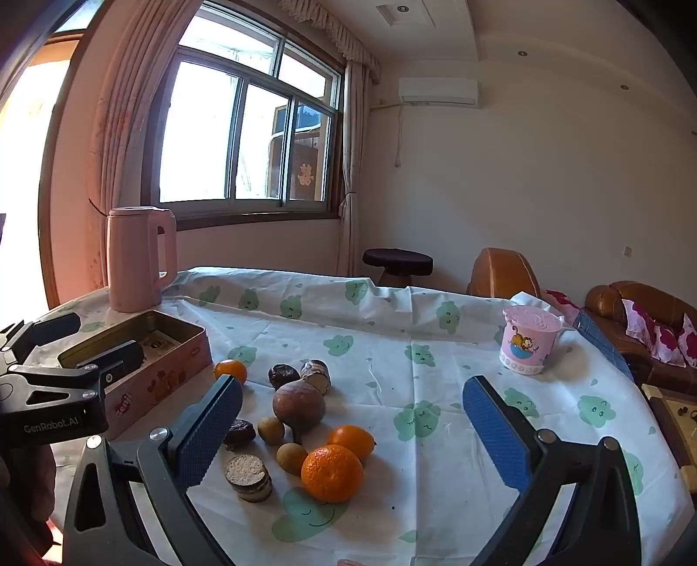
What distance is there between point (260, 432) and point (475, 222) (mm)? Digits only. 2509
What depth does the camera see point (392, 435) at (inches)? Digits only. 9.4
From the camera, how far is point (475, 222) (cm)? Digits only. 222.9
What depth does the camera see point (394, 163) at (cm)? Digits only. 239.5
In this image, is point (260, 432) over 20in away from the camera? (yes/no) No.
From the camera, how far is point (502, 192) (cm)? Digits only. 203.0
